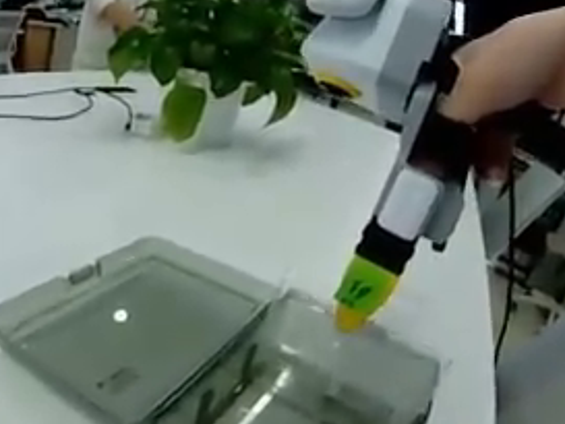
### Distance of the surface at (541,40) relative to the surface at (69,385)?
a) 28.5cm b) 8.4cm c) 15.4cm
a)

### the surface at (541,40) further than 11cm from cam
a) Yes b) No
a)

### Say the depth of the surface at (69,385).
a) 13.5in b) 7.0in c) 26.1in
b)

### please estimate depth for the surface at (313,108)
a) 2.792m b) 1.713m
b)

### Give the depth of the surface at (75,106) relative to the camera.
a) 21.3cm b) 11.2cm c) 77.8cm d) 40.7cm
c)

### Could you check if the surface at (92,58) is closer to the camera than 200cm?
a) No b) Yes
b)

